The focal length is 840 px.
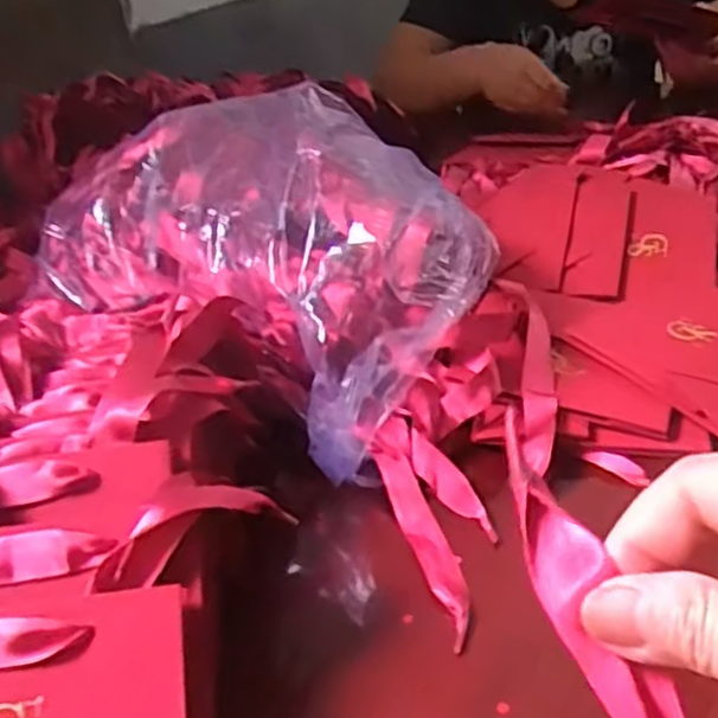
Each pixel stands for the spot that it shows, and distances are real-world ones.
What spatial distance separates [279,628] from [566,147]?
2.197 ft

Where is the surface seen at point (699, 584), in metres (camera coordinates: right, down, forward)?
(0.074, 0.049, 0.183)

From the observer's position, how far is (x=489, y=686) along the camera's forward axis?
15.17 inches

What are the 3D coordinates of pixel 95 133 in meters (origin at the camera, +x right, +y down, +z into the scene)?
(-0.280, -0.240, 0.892)

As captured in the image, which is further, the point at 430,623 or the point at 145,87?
the point at 145,87

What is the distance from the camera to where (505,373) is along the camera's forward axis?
542 millimetres

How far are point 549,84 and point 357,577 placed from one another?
75.0 cm

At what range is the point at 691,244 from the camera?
2.217 ft

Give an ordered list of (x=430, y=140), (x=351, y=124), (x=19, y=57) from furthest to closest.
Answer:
(x=430, y=140) > (x=19, y=57) > (x=351, y=124)

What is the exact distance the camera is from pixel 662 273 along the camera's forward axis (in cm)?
65.4

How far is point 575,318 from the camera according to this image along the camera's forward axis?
1.896 ft

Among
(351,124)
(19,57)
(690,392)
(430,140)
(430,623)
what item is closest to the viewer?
(430,623)

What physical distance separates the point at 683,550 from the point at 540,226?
1.805 ft

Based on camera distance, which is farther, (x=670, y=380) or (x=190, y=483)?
(x=670, y=380)

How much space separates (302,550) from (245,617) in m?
0.151

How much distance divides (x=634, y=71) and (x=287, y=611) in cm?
105.9

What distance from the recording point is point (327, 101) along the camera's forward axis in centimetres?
61.5

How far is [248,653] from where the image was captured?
43.4 cm

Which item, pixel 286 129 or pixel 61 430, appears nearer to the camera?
pixel 61 430

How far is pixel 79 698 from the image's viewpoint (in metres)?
0.333

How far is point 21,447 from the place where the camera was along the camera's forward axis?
0.429 m

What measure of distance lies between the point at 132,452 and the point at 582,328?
31.2cm

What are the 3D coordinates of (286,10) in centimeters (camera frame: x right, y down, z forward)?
(-11.2, -53.5, 128.2)
